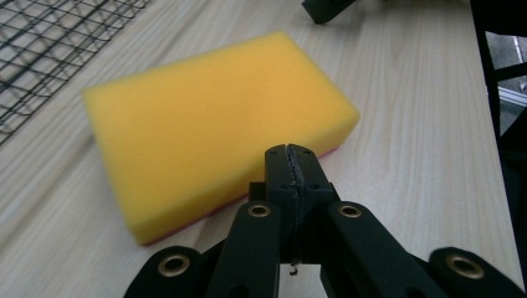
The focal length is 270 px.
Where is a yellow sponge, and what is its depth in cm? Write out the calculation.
Pixel: (189, 119)
Opposite edges: (108, 171), (316, 68)
Span in the image = √((316 - 108)² + (171 - 68)²) = 232 px
Actual span ≈ 10.9 cm
Depth = focal length × actual span / span in the image = 270 × 10.9 / 232 = 12.7 cm
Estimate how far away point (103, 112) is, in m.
0.114
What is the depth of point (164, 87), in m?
0.124
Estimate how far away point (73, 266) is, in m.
0.110
